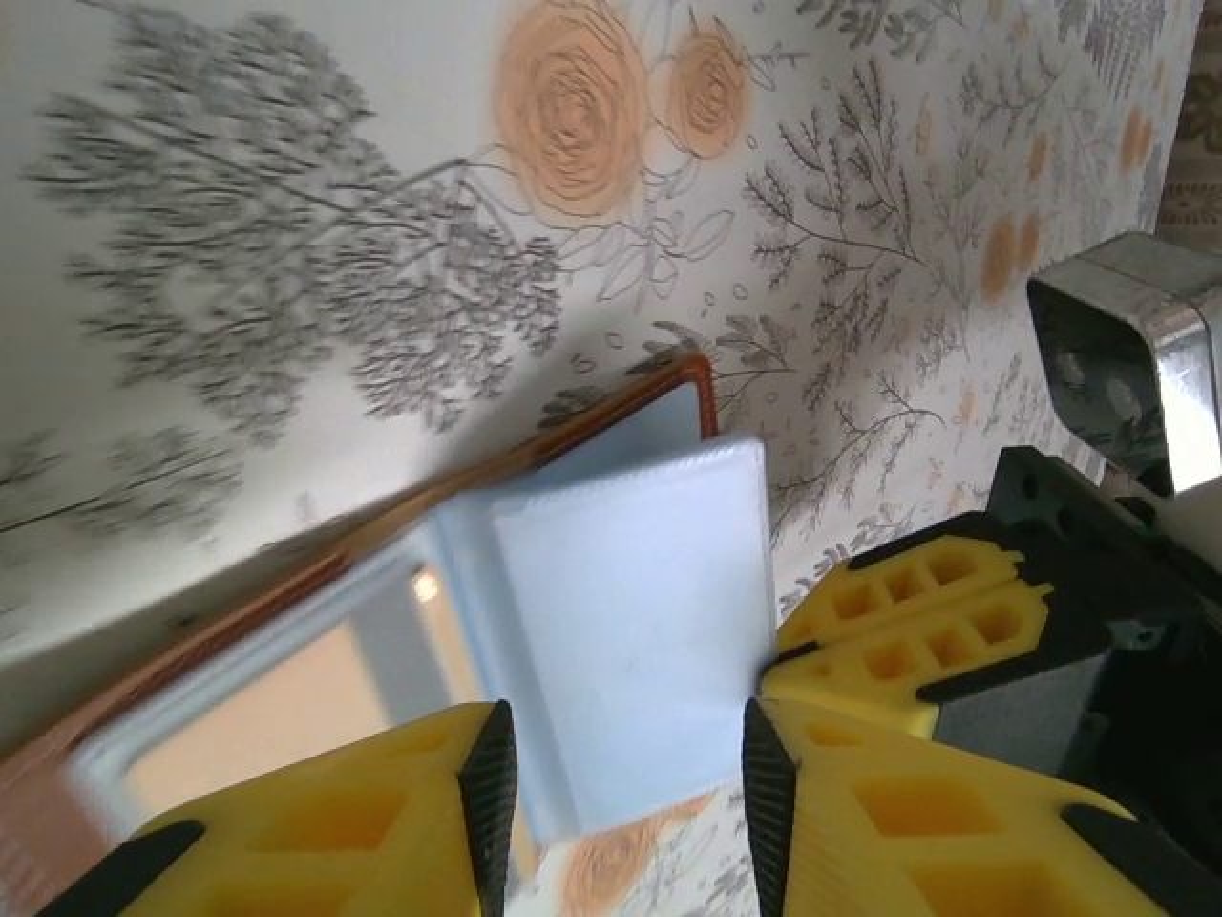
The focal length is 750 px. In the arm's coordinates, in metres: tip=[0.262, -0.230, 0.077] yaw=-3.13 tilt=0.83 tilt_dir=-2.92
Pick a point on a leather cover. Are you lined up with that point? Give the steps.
Leather cover: at (52, 841)
Going straight down, the gripper lands at: (378, 585)
Gap right in the image ≈ -0.053 m
Gap up in the image ≈ -0.021 m
Image right, in the arm's axes = (cos(yaw), sin(yaw)) = (cos(-3.13), sin(-3.13)) = (-1.000, -0.012)
Image up, in the arm's axes = (-sin(yaw), cos(yaw)) = (0.012, -1.000)
Move = gap right × image right + gap up × image up = -0.053 × (-1.000, -0.012) + (-0.021) × (0.012, -1.000) = (0.053, 0.022) m
Target = tip + move = (0.262, -0.230) + (0.053, 0.022) = (0.315, -0.208) m
Distance to move = √(0.053² + 0.022²) = 0.057 m
Lined up (within 0.02 m)? 0.057 ≥ 0.02, so no
